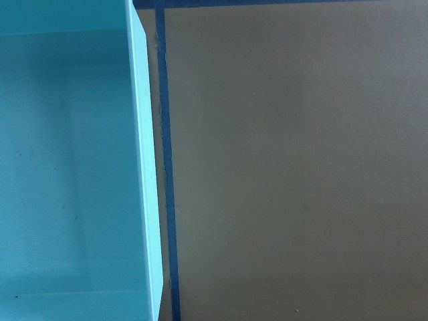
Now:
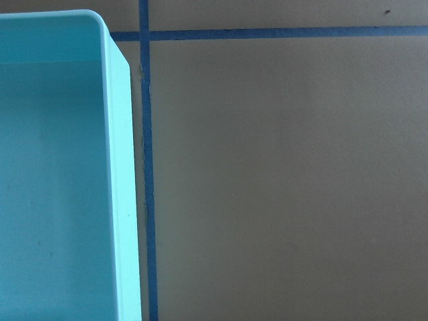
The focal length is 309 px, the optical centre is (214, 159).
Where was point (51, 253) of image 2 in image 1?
[75, 217]
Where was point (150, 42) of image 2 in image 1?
[165, 9]
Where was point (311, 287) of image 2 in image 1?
[322, 244]
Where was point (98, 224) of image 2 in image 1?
[119, 188]
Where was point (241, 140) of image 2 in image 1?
[255, 105]
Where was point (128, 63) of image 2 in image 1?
[144, 31]
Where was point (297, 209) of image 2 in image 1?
[309, 171]
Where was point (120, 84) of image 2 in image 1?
[140, 49]
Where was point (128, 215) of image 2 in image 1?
[151, 177]
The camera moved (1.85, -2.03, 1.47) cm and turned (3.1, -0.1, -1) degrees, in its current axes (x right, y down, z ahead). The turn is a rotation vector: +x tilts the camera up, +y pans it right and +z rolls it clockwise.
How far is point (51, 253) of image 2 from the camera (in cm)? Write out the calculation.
Same point in image 1: (75, 217)
Lens distortion: small
With the camera's turn undone = (75, 217) rotated by (-3.1, 0.1, 1) degrees = (73, 232)
Disparity in x = 73 - 51 = 22 px
Pixels from centre = 73 - 214 = -141 px
Depth = (focal length * move right - pixels from centre * move ahead) / disparity = (309 * 1.85 - (-141) * 1.47) / 22 = (571.65 - (-207.27)) / 22 = 778.92 / 22 = 35.4 cm
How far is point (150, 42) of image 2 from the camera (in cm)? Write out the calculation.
Same point in image 1: (165, 9)
Lens distortion: small
With the camera's turn undone = (165, 9) rotated by (-3.1, 0.1, 1) degrees = (169, 28)
Disparity in x = 169 - 150 = 19 px
Pixels from centre = 169 - 214 = -45 px
Depth = (focal length * move right - pixels from centre * move ahead) / disparity = (309 * 1.85 - (-45) * 1.47) / 19 = (571.65 - (-66.15)) / 19 = 637.8 / 19 = 33.6 cm
